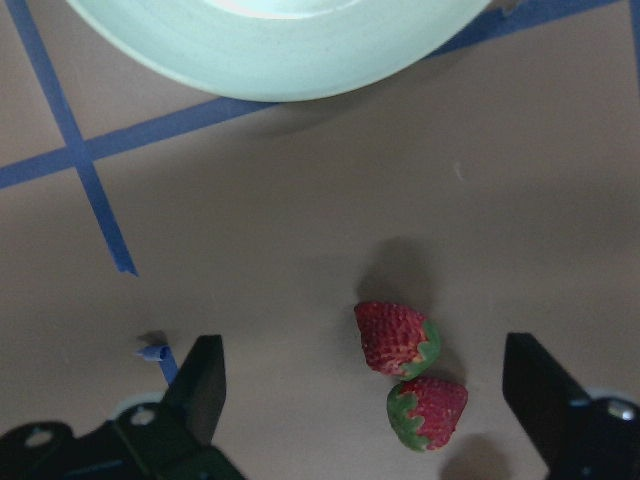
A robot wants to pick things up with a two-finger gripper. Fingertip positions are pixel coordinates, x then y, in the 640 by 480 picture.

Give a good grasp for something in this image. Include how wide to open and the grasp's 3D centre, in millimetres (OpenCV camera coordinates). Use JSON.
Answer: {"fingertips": [[329, 319], [463, 334]], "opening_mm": 59, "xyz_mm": [30, 39, 207]}

